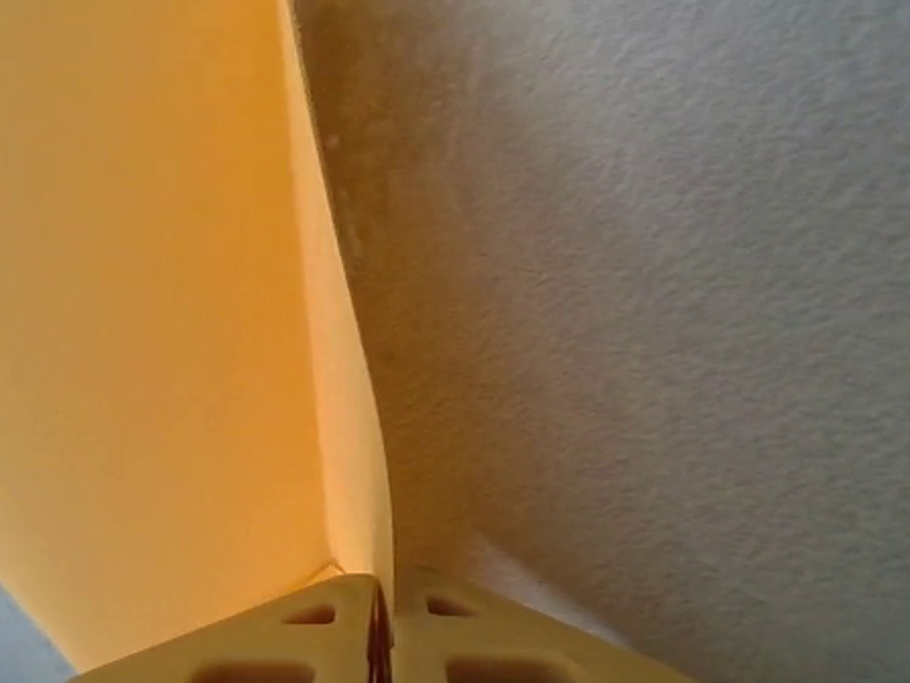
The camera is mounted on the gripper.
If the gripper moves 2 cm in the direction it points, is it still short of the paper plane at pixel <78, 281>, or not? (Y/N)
Y.
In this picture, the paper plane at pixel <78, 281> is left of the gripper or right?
left
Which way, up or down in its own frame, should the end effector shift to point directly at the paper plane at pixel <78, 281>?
Up.
